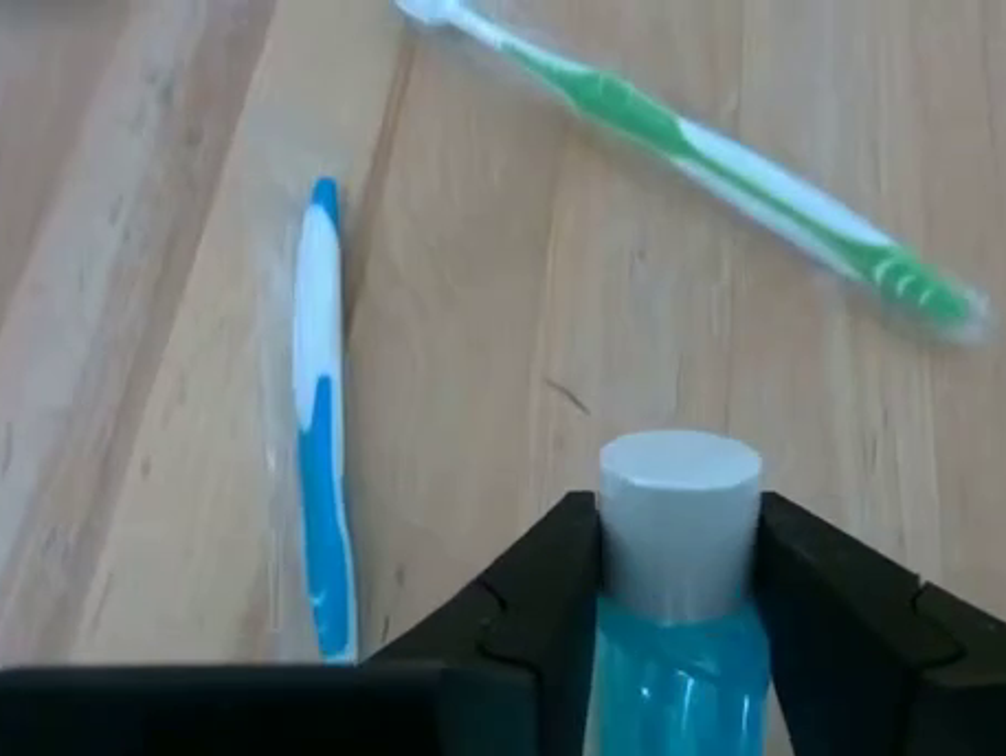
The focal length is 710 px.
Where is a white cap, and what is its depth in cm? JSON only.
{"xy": [679, 475], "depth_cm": 9.1}
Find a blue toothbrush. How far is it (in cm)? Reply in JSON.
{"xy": [319, 249], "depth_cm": 17.9}
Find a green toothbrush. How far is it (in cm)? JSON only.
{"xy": [778, 198], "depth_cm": 17.1}
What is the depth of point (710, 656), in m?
0.093
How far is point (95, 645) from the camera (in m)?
0.154
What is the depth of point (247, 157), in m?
0.195
